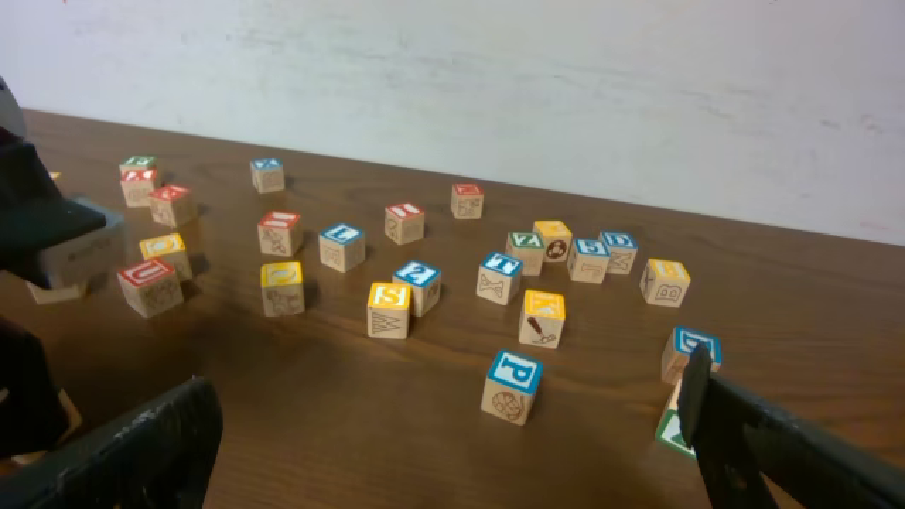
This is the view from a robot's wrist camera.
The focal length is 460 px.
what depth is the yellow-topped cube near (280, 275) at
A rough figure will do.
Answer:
35cm
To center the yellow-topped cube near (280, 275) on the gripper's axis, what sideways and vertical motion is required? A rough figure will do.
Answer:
13cm to the left, 9cm down
